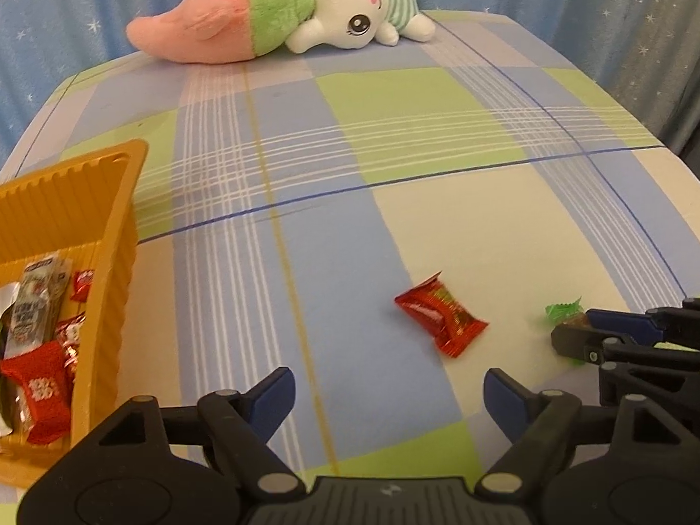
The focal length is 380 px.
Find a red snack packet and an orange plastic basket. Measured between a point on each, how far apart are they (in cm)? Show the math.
Red snack packet: at (430, 304), depth ≈ 20.9 cm
Orange plastic basket: at (71, 207), depth ≈ 20.5 cm
Difference in the image plane ≈ 26.7 cm
Depth difference = 20.9 - 20.5 = 0.4 cm
Total distance = sqrt(difference in the image plane^2 + depth difference^2) = sqrt(26.7^2 + 0.4^2) = 26.7 cm
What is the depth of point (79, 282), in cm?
18.9
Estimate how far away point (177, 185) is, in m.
0.27
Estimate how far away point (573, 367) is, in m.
0.21
